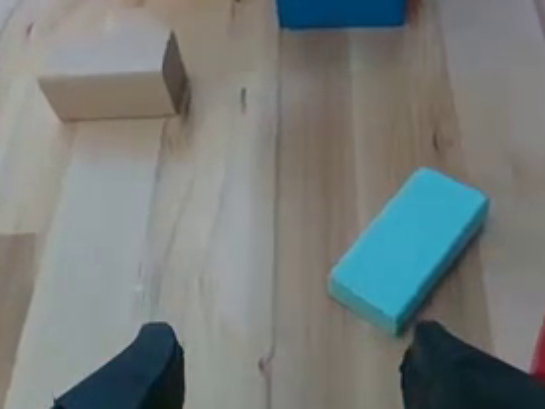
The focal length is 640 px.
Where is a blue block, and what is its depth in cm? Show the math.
Pixel: (387, 274)
Opposite edges: (375, 220), (443, 272)
Size in the image = √((443 − 375)² + (272 − 220)²) = 86 px
Real size ≈ 3.0 cm
Depth = focal length × real size ÷ size in the image = 640 × 3.0 ÷ 86 = 22.3 cm
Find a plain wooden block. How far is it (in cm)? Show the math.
Pixel: (113, 76)
Opposite edges: (41, 72), (184, 64)
Size in the image = √((184 − 41)² + (72 − 64)²) = 143 px
Real size ≈ 6.5 cm
Depth = focal length × real size ÷ size in the image = 640 × 6.5 ÷ 143 = 29.1 cm
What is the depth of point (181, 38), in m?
0.331
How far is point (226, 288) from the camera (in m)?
0.247
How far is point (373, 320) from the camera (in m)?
0.224
